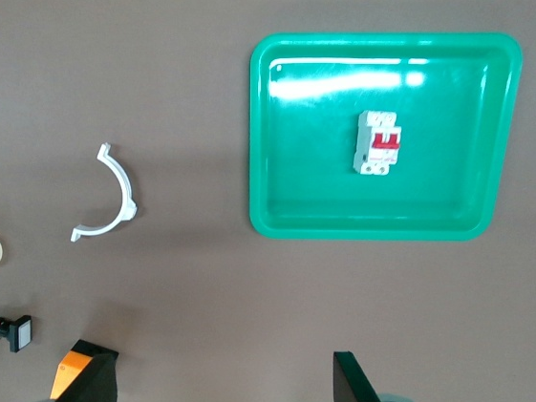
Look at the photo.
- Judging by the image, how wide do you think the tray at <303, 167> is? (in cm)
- The tray at <303, 167>: about 33.4 centimetres.
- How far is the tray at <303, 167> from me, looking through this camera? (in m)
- 0.518 metres from the camera.
